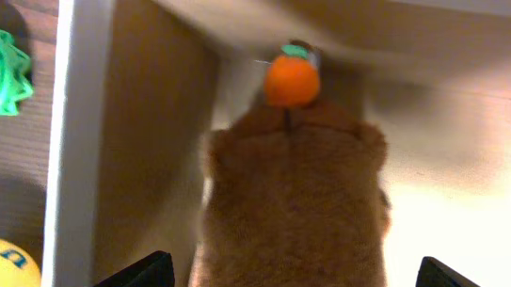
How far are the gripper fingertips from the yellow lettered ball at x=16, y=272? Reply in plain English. Measured at the fingertips, my distance to the yellow lettered ball at x=16, y=272 is 15.6 cm.
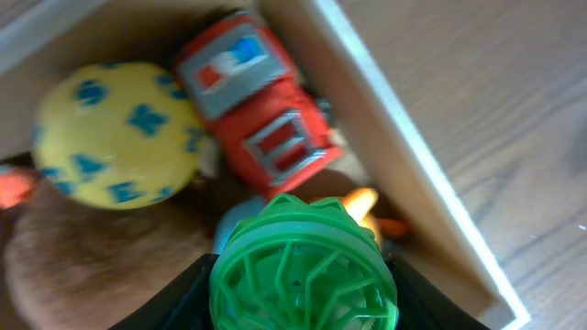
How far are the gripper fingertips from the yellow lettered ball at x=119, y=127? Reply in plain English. Measured at the fingertips, my distance to the yellow lettered ball at x=119, y=127 is 8.0 cm.
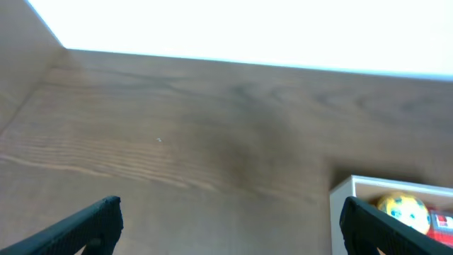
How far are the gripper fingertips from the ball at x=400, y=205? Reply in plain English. Measured at the fingertips, my distance to the ball at x=400, y=205 is 35.8 cm.
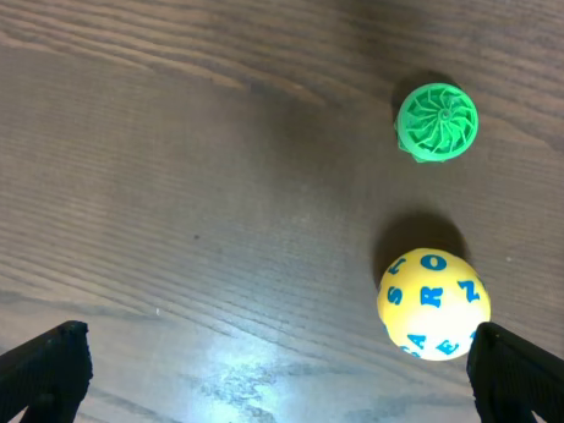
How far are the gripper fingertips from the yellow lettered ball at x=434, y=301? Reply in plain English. Measured at the fingertips, my distance to the yellow lettered ball at x=434, y=301 is 15.3 cm.
